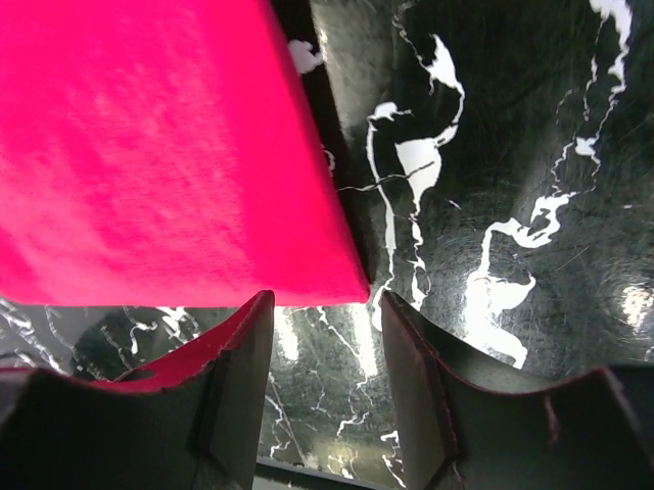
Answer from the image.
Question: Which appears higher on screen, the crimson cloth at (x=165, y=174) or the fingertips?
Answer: the crimson cloth at (x=165, y=174)

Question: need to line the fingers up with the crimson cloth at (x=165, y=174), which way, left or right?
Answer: left

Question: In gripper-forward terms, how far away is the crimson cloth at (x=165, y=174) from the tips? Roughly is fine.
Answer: 35 millimeters

